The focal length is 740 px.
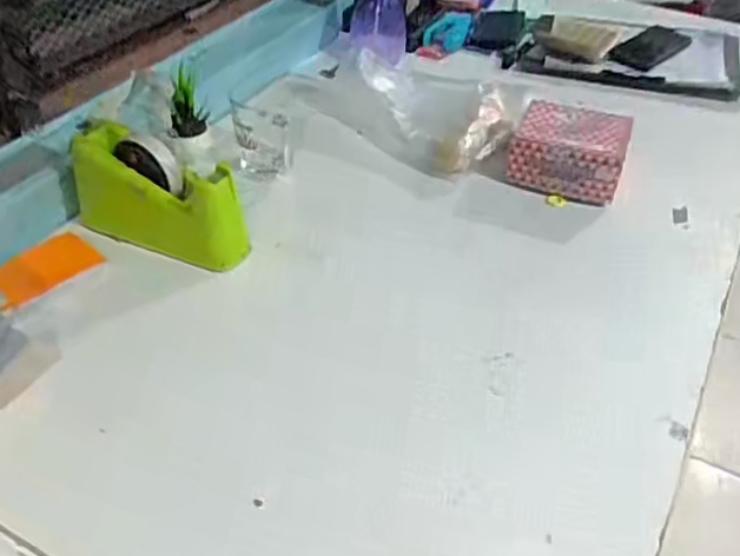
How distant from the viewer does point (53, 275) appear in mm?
751

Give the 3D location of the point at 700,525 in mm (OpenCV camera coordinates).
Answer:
(615, 461, 1378)

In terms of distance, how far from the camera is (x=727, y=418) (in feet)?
5.006

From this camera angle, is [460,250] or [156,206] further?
[460,250]

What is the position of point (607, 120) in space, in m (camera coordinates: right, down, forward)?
(0.301, -0.199, 0.938)

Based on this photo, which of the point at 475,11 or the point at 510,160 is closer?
the point at 510,160

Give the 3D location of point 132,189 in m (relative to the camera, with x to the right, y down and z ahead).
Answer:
(-0.242, -0.091, 0.754)

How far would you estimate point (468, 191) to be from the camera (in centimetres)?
91.9

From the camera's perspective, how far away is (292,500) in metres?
0.882

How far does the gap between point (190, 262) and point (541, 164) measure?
425 millimetres

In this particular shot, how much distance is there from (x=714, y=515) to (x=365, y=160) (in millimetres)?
985

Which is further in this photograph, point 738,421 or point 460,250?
point 738,421

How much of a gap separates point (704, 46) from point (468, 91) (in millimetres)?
463

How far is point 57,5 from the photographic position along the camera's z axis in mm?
872

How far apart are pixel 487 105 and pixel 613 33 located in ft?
1.315

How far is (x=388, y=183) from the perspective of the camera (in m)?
0.933

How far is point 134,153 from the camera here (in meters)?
0.760

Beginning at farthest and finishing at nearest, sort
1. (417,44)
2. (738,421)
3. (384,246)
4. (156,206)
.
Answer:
(738,421) → (417,44) → (384,246) → (156,206)

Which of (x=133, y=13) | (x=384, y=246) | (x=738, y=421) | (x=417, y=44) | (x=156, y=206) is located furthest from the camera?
(x=738, y=421)

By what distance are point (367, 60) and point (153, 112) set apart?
0.308m

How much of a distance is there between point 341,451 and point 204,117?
0.447 metres

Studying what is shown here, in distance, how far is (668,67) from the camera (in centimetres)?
113.7

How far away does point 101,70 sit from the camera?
936mm
